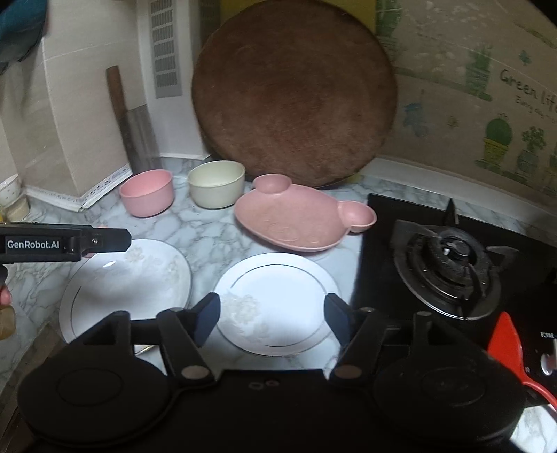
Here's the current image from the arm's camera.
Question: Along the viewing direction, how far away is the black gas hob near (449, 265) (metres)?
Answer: 0.301

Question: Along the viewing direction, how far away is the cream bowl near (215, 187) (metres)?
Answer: 0.442

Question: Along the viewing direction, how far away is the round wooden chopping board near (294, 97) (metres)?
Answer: 0.410

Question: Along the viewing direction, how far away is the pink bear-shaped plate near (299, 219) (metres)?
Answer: 0.455

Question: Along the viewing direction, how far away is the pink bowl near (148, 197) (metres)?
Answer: 0.437

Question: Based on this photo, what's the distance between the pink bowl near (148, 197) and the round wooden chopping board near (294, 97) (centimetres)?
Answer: 32.0

